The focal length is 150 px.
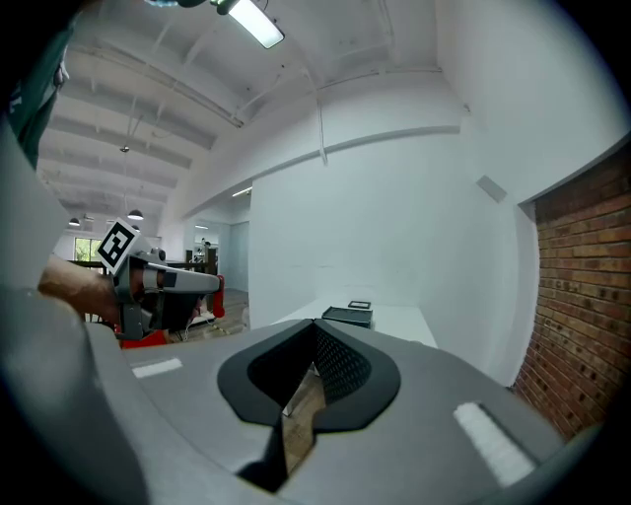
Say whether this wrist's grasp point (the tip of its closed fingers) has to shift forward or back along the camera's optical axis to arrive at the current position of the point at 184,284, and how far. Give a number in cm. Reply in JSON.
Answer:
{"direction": "forward", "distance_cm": 4.7}

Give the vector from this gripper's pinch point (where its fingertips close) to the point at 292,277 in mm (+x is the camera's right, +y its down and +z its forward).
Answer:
(-210, 210, 1223)

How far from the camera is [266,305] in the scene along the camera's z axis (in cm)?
145.9

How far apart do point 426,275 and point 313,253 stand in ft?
2.843

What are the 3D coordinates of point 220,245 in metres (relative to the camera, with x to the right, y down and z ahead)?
(-3.111, -0.116, 4.365)

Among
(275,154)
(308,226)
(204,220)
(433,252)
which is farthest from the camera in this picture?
(204,220)

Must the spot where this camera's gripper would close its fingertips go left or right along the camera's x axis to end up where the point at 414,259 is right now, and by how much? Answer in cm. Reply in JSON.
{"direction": "right", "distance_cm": 66.9}

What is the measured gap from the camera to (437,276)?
32.32 inches

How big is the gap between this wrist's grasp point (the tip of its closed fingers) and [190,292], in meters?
0.166

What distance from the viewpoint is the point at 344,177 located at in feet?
3.795

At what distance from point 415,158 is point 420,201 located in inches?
14.03

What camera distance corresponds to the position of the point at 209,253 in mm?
2175

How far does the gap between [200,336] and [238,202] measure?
412.9 cm

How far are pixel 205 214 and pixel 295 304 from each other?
4.548 m

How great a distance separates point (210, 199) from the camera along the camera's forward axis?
2.191 m

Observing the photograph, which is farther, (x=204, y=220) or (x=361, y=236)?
(x=204, y=220)

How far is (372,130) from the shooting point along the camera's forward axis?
100.3cm

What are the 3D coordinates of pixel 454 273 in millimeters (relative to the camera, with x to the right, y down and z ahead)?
(904, 164, 767)

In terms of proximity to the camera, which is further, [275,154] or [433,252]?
[275,154]

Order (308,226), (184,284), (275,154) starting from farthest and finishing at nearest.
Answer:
(275,154), (308,226), (184,284)

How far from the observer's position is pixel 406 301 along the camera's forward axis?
2.956ft

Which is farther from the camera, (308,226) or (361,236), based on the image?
(308,226)

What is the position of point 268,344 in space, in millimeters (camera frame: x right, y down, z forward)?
(-23, 47, 65)

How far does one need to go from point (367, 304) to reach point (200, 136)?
165.15 inches

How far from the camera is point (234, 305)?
9.642 ft

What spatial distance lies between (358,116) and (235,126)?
219.6 centimetres

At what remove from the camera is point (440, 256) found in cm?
82.0
